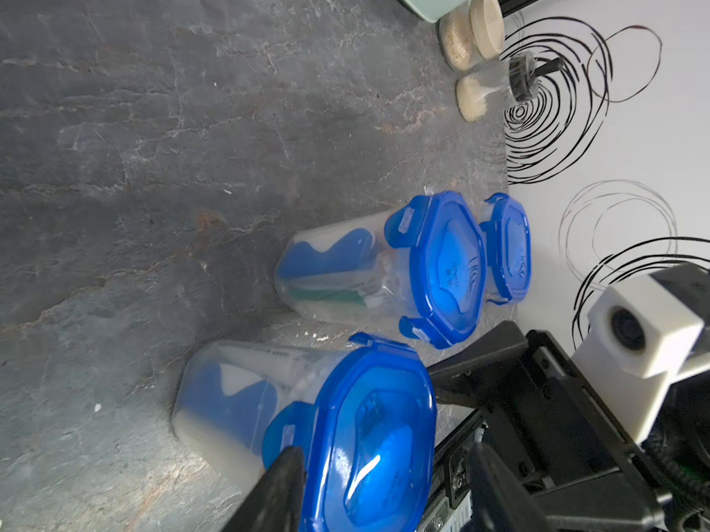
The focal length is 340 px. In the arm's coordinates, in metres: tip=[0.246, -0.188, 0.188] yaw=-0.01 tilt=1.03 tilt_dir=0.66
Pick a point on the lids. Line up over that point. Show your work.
Lids: at (449, 267)
Where the gripper would land: (149, 372)
Error right in the picture ~ 0.098 m
Error up in the picture ~ 0.058 m
Picture right, in the arm's axes = (cos(yaw), sin(yaw)) = (cos(-0.01), sin(-0.01)) = (1.000, -0.010)
Picture up, in the arm's axes = (-sin(yaw), cos(yaw)) = (0.010, 1.000)
Move = error right * picture right + error up * picture up = 0.098 * (1.000, -0.010) + 0.058 * (0.010, 1.000) = (0.099, 0.057) m
Target = tip + move = (0.246, -0.188) + (0.099, 0.057) = (0.345, -0.131) m
Distance to move = sqrt(0.099**2 + 0.057**2) = 0.114 m
Lined up before the move (within 0.02 m)? 0.114 >= 0.02, so no
